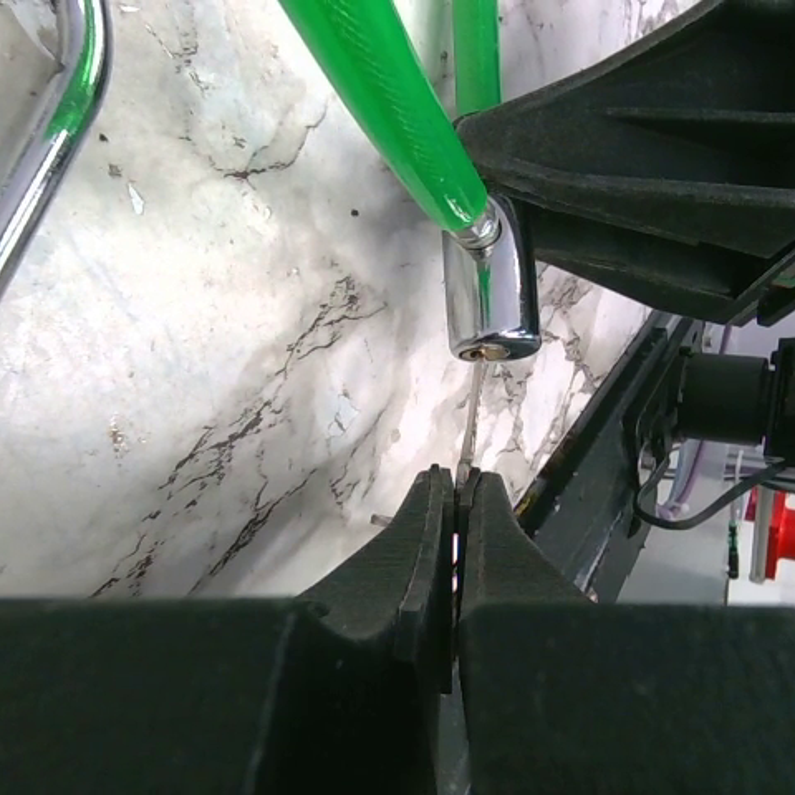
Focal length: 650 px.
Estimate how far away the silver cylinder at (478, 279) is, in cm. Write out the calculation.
Actual size ≈ 2.1 cm
Edge pixels: (444, 282), (535, 276)
Size in the image = sqrt((535 - 444)^2 + (282 - 276)^2) = 91 px
Distance from the camera = focal length * actual size / size in the image = 650 * 2.1 / 91 = 15.0 cm
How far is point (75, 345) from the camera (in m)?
0.103
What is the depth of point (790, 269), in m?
0.156
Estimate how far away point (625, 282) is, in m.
0.180
